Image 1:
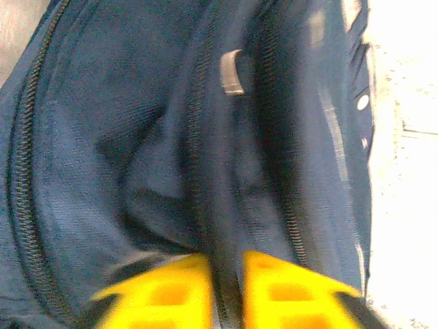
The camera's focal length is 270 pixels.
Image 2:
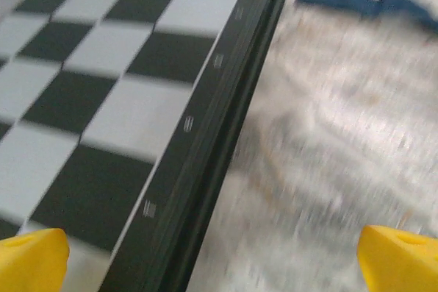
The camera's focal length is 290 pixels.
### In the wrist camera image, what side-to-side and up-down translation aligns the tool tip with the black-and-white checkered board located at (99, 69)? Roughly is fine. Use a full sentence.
Move 2 in left and 1 in up to align with the black-and-white checkered board located at (99, 69).

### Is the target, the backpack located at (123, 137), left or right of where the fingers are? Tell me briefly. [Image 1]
Looks like left.

